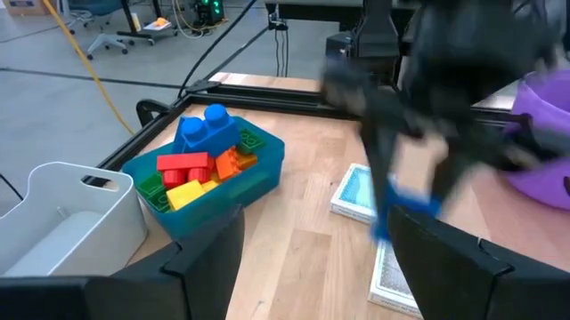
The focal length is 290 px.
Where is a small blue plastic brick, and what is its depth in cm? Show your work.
Pixel: (210, 134)
Edge pixels: (183, 147), (233, 119)
Apparent size = √((233 - 183)² + (147 - 119)²) = 57 px
Physical size ≈ 7.1 cm
Distance = focal length × physical size / apparent size = 290 × 7.1 / 57 = 36.1 cm
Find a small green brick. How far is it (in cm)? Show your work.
Pixel: (252, 142)
Edge pixels: (241, 153), (254, 134)
Apparent size = √((254 - 241)² + (153 - 134)²) = 23 px
Physical size ≈ 3.5 cm
Distance = focal length × physical size / apparent size = 290 × 3.5 / 23 = 44.1 cm
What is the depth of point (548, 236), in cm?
34.3
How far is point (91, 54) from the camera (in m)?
3.58
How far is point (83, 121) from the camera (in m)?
2.30
